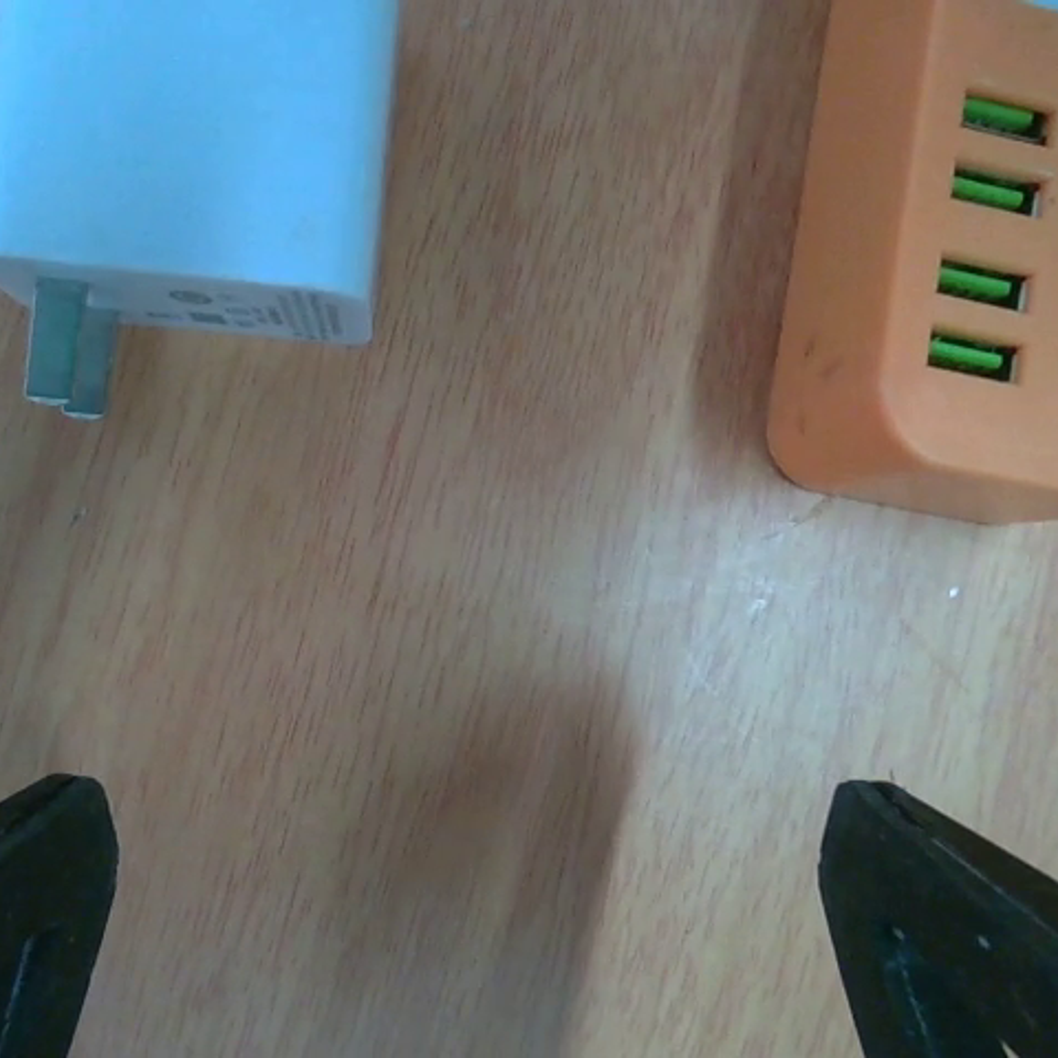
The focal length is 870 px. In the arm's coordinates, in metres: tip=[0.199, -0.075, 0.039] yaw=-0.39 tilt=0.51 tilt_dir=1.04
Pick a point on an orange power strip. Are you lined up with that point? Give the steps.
Orange power strip: at (977, 347)
Going straight down, the gripper lands at: (451, 757)
Offset right in the picture ≈ 0.065 m
Offset up in the picture ≈ 0.057 m
Picture right, in the arm's axes = (cos(yaw), sin(yaw)) = (cos(-0.39), sin(-0.39)) = (0.925, -0.380)
Picture up, in the arm's axes = (-sin(yaw), cos(yaw)) = (0.380, 0.925)
Move = offset right × picture right + offset up × picture up = 0.065 × (0.925, -0.380) + 0.057 × (0.380, 0.925) = (0.082, 0.028) m
Goal = tip + move = (0.199, -0.075) + (0.082, 0.028) = (0.281, -0.047) m
Distance to move = √(0.082² + 0.028²) = 0.087 m
Lined up (within 0.02 m)? 0.087 ≥ 0.02, so no
